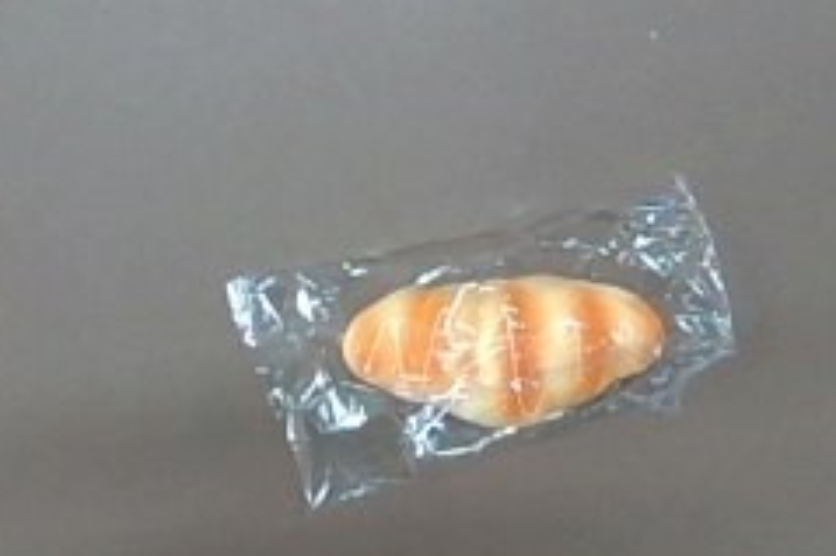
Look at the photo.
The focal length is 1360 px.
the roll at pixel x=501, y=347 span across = 6.4cm.
